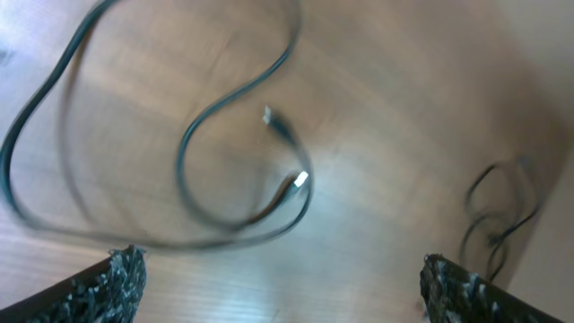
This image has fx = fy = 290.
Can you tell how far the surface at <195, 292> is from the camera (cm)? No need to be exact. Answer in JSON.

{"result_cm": 33}

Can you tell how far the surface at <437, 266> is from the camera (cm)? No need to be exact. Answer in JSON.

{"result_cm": 9}

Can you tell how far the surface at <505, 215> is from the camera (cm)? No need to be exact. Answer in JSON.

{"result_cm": 68}

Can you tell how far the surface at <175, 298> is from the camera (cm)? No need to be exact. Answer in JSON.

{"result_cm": 32}

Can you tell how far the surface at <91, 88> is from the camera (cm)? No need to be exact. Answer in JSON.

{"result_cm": 24}

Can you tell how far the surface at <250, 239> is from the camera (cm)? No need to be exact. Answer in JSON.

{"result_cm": 35}

